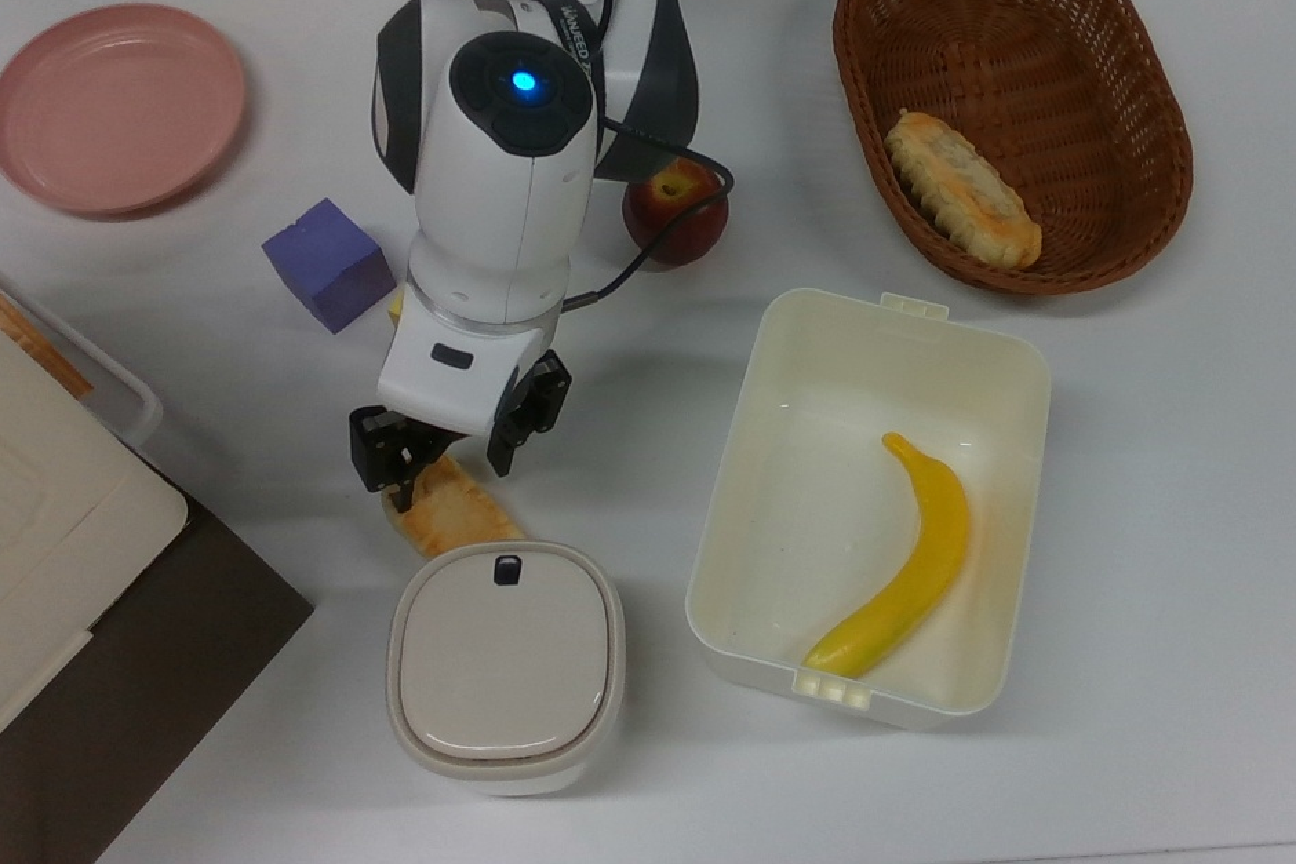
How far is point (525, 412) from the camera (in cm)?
83.6
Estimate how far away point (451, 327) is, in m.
0.659
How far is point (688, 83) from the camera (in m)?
0.691
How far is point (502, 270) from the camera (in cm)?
62.3
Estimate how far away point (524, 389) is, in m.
0.741
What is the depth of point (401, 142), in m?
0.636
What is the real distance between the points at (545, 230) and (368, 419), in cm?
20.7
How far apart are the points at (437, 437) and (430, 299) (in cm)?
13.9
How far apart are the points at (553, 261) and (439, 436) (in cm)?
18.5
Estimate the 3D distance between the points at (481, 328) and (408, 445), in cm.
15.8
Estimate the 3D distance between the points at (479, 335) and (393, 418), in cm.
11.9
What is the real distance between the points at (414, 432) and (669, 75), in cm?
26.6
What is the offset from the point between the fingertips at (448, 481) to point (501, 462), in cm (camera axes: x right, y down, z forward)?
3.5, -1.3, 0.5
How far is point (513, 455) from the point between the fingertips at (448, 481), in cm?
4.7
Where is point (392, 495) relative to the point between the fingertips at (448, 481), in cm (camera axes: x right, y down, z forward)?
-2.7, 0.5, -4.2
